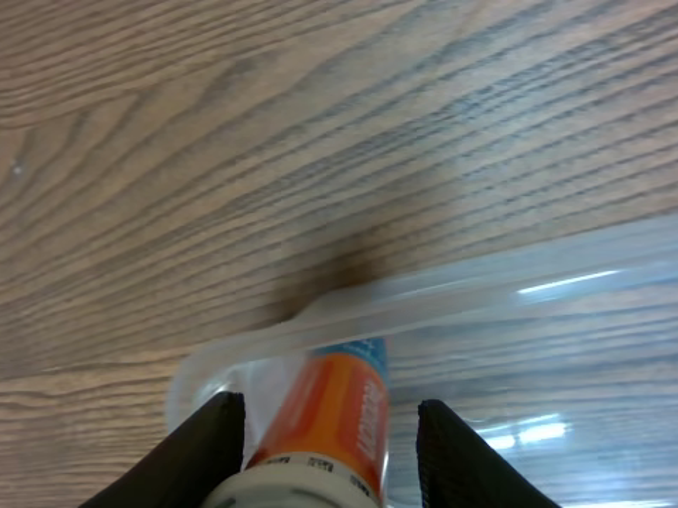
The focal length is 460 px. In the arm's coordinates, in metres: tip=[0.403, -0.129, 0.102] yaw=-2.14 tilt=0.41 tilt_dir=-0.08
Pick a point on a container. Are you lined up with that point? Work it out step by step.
Container: pixel (591, 337)
Where the gripper would land: (323, 417)
Gap right in the picture ≈ 0.087 m
Gap up in the picture ≈ -0.006 m, ignoring height (the point only appears above the landing spot because of the viewpoint)
Picture right, in the arm's axes = (cos(yaw), sin(yaw)) = (cos(-2.14), sin(-2.14)) = (-0.539, -0.842)
Picture up, in the arm's axes = (-sin(yaw), cos(yaw)) = (0.842, -0.539)
Move = gap right × picture right + gap up × picture up = 0.087 × (-0.539, -0.842) + (-0.006) × (0.842, -0.539) = (-0.052, -0.070) m
Target = tip + move = (0.403, -0.129) + (-0.052, -0.070) = (0.351, -0.199) m
Distance to move = √((-0.052)² + (-0.070)²) = 0.087 m
Lined up (within 0.02 m)? 0.087 ≥ 0.02, so no
